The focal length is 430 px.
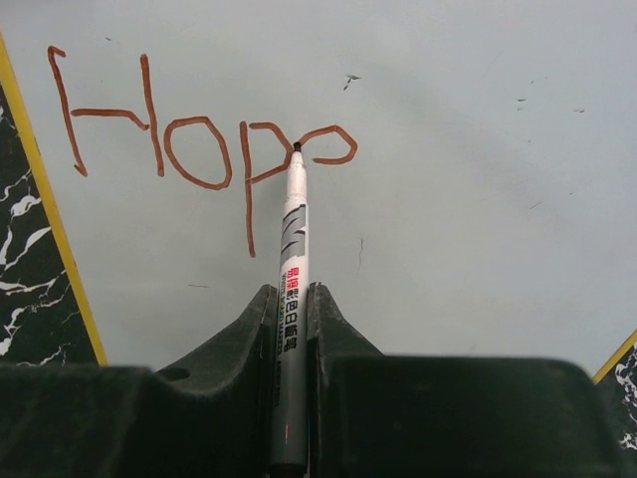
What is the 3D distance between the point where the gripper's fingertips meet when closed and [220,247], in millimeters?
89

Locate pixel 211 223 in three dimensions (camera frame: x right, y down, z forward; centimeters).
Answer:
(-5.4, -0.8, 21.6)

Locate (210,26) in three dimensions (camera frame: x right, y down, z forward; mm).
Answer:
(-40, -78, 159)

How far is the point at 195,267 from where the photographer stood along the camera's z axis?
0.770 ft

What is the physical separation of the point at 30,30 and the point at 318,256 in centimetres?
15.5

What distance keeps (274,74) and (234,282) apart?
118 mm

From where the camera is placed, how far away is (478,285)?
0.800 feet

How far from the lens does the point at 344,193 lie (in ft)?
0.674

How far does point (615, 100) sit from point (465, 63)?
0.220 ft

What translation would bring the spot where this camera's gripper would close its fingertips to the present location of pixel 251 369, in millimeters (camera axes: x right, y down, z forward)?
(-4, 5, -68)

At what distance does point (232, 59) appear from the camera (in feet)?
0.546

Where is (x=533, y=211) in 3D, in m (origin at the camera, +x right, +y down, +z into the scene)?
(0.106, -0.013, 0.212)

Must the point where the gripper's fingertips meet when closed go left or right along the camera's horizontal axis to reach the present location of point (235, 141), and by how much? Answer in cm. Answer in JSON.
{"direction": "left", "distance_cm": 2.8}

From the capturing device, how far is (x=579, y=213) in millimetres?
213

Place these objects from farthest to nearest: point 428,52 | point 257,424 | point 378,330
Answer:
point 378,330, point 428,52, point 257,424

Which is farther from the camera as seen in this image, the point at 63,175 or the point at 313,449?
the point at 63,175

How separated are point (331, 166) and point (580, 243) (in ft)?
0.455

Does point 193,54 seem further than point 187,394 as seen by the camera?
Yes

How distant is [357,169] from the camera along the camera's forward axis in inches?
7.76

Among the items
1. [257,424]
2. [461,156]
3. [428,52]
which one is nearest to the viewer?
[257,424]

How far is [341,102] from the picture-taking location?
17.7 centimetres

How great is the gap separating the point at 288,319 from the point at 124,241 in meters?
0.134

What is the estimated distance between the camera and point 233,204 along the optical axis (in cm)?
20.9

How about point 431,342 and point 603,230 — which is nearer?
point 603,230

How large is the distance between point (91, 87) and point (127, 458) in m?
0.176

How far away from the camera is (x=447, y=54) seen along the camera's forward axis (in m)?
0.165

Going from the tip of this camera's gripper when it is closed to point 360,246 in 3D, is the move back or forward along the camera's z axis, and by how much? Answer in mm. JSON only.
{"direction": "forward", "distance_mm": 76}
